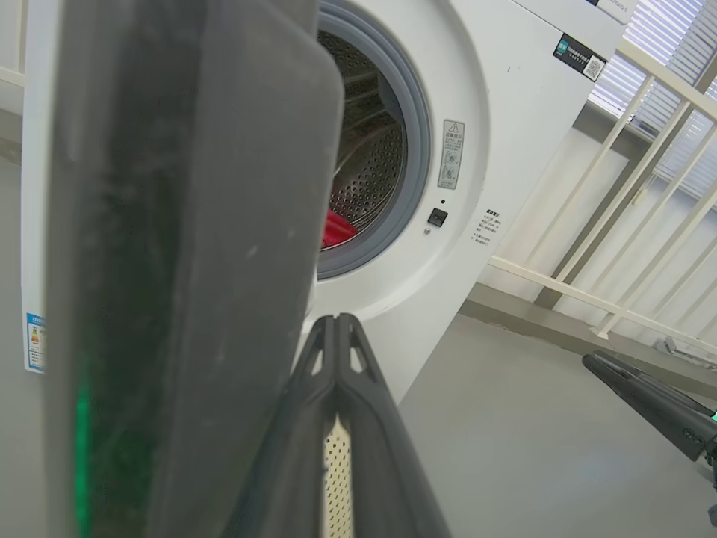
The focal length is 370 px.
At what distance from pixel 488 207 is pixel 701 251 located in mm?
1343

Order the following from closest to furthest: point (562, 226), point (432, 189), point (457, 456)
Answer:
point (432, 189)
point (457, 456)
point (562, 226)

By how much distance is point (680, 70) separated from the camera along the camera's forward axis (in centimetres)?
111.0

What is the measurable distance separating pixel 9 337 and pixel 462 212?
72.4 cm

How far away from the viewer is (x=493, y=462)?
2.516 ft

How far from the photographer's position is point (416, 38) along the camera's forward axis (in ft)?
1.237

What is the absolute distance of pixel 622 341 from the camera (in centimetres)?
143.3

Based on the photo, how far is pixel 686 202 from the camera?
4.060 feet

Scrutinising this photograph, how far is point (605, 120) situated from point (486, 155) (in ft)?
3.529

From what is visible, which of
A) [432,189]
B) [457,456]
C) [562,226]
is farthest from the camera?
[562,226]

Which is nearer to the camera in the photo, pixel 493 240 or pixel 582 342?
pixel 493 240

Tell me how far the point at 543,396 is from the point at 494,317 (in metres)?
0.352

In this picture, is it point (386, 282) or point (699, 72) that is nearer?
point (386, 282)

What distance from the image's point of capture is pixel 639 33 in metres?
1.066

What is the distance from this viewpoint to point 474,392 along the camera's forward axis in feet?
3.141

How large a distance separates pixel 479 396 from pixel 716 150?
1157 millimetres

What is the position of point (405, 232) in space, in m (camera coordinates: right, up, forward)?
(0.062, 0.048, 0.485)

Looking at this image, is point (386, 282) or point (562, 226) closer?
point (386, 282)

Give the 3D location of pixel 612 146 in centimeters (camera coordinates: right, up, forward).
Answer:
(86.0, 41.7, 122.3)

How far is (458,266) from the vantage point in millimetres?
494

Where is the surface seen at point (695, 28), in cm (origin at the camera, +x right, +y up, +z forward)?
(103.3, 73.8, 105.5)

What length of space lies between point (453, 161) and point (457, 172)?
0.64 inches

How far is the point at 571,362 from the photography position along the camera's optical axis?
1350 millimetres
